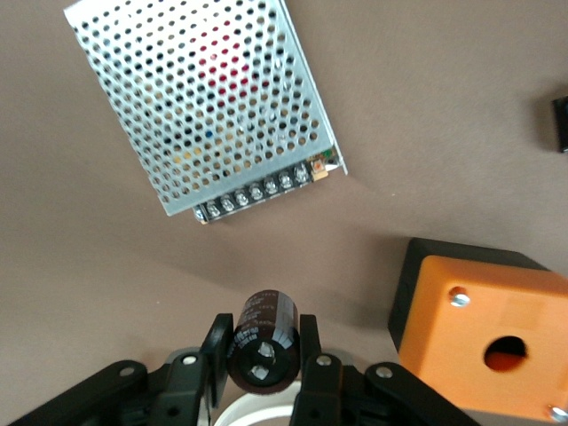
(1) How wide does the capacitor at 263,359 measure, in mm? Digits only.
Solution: 26
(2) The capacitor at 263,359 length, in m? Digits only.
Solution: 0.048
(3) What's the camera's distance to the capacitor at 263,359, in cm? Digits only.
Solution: 13.5
